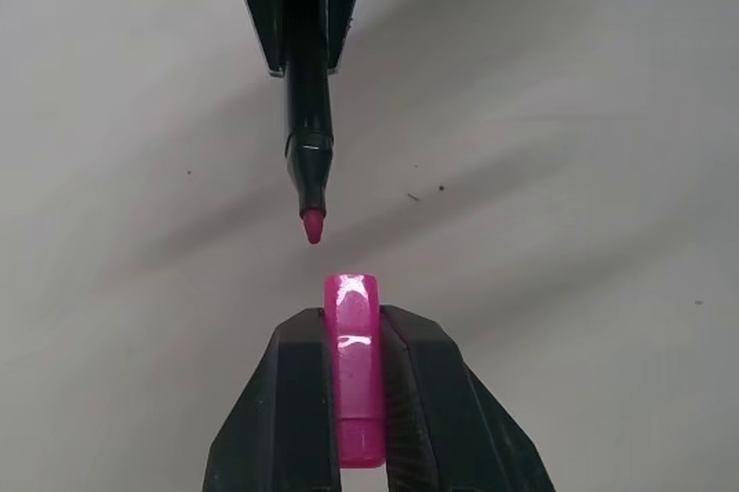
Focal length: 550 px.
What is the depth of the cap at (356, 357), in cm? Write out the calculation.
Physical size ~ 3.3 cm
Edges: (348, 275), (367, 468)
Size in pixels = sqrt((367 - 348)**2 + (468 - 275)**2) = 194 px
Distance = focal length * physical size / size in pixels = 550 * 3.3 / 194 = 9.4 cm
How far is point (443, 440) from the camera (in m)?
0.063
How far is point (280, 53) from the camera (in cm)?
12.8
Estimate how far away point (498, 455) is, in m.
0.063
